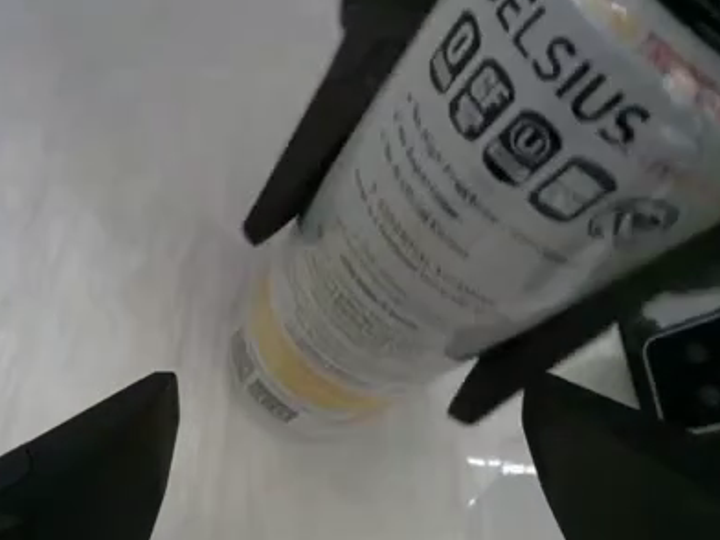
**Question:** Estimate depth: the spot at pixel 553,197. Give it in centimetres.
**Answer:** About 9.1 cm from the camera.

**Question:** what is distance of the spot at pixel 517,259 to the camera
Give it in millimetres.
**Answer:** Maybe 102 mm.

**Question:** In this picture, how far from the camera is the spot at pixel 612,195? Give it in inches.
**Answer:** The camera is 3.5 in from the spot at pixel 612,195.

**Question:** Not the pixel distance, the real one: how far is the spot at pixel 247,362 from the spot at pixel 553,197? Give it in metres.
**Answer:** Around 0.109 m, point to point.

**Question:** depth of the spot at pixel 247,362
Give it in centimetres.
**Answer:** Close to 17.3 cm.

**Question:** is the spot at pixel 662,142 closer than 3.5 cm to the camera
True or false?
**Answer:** false

